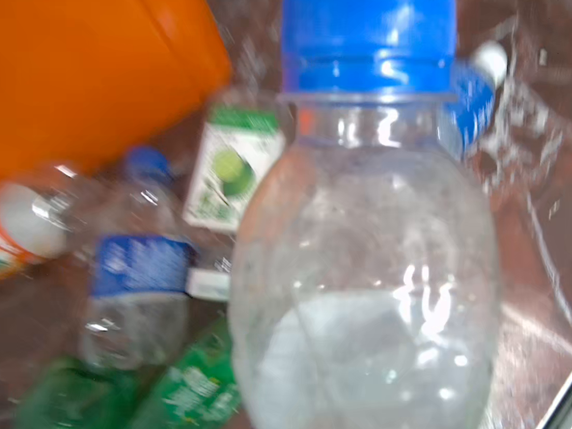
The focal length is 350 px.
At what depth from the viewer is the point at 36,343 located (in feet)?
1.065

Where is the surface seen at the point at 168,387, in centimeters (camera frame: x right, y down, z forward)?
(-6.7, 9.7, 23.2)

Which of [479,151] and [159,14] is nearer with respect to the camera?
[159,14]

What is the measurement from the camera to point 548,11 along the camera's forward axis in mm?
317

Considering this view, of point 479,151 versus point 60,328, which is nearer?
point 479,151

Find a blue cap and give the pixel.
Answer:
(370, 22)

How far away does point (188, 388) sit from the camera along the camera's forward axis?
22.8 centimetres

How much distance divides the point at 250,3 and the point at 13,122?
0.226 meters

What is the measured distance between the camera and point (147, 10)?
0.836ft

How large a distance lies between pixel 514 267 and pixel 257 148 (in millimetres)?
235

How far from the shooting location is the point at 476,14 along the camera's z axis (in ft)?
1.083

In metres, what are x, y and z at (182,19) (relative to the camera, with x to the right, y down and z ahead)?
(-0.071, -0.133, 0.276)

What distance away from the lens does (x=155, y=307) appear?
0.890ft

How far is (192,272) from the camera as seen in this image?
27.5 cm

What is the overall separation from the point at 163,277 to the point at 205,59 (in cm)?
17.1

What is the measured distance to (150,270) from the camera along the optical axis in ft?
0.908

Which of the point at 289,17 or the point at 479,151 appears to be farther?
the point at 479,151

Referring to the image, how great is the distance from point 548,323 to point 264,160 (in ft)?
0.870
